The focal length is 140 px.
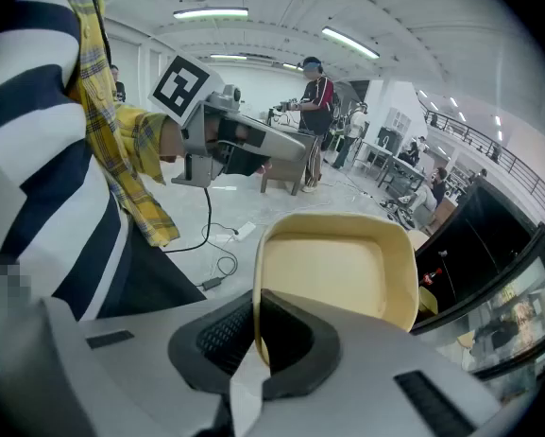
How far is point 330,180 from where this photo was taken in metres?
2.547

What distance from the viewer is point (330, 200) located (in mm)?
1996

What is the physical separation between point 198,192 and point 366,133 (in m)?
4.259

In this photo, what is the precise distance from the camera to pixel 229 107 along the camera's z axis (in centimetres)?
14.4

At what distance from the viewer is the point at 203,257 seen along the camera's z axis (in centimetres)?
98.0

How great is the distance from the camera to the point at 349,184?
2591mm

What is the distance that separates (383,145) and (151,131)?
14.649ft

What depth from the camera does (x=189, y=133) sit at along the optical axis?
13.1 centimetres

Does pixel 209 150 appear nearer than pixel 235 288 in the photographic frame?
Yes

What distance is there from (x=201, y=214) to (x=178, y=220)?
0.236m

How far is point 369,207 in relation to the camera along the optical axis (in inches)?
82.72

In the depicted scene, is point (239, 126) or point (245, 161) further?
point (245, 161)

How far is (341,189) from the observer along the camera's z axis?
2349 mm

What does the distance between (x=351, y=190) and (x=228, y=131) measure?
2734 millimetres

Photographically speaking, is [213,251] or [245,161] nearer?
[245,161]

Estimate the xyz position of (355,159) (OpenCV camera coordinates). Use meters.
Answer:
(2.299, -1.631, 3.561)

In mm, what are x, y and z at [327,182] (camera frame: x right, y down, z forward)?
(973, -646, 2449)
